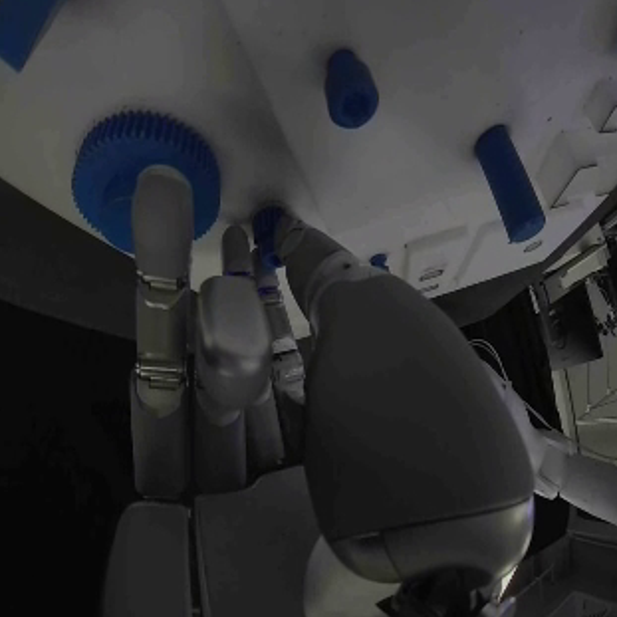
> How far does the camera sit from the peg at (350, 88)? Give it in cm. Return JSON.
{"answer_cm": 5.6}
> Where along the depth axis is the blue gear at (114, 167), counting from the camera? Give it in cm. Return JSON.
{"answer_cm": 6.9}
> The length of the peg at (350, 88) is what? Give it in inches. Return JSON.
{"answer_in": 0.8}
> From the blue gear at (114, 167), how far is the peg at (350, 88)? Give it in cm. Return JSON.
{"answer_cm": 8.0}
